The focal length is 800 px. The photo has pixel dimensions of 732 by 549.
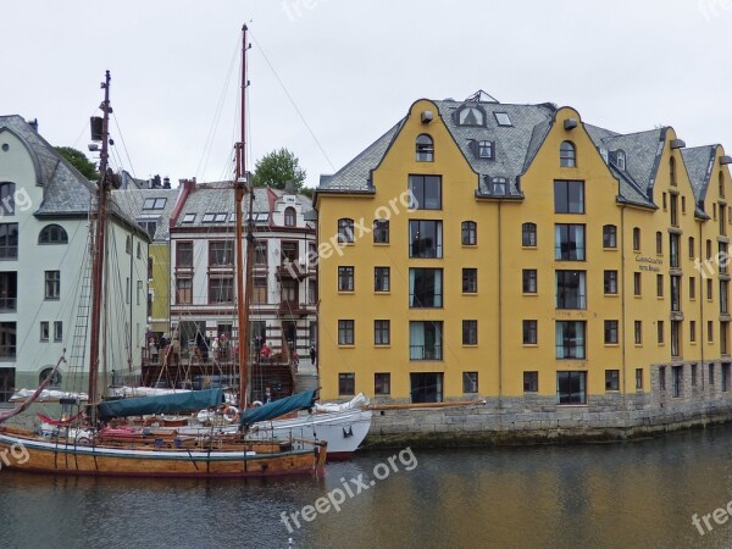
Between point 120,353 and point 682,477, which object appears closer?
point 682,477

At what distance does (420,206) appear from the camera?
50.1m

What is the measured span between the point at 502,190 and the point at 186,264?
100 feet

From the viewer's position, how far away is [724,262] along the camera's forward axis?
63733mm

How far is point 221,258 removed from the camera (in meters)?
69.0

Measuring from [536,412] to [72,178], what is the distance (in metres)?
33.5

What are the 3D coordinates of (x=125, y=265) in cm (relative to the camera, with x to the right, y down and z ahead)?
(-1750, -67, 5849)

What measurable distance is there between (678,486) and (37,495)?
29.7 metres

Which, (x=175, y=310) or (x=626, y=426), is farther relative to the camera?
(x=175, y=310)

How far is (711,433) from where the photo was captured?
2169 inches

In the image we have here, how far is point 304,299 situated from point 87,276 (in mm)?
22964

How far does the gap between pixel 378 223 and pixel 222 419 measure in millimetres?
15004

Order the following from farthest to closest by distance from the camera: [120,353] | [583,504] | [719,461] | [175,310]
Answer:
[175,310] → [120,353] → [719,461] → [583,504]

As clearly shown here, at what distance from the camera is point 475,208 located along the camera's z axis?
50.4 m

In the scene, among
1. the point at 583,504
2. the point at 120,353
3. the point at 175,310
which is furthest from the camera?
the point at 175,310

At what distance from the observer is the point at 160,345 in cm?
6400

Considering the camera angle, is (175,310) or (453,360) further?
(175,310)

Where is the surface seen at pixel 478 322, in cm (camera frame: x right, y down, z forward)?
(705, 301, 4988)

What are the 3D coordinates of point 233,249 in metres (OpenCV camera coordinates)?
(-11.15, -2.11, 67.65)

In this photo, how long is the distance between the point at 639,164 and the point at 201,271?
3649 cm

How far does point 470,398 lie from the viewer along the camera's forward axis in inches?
1947

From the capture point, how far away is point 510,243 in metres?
50.6

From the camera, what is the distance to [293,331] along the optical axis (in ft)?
225
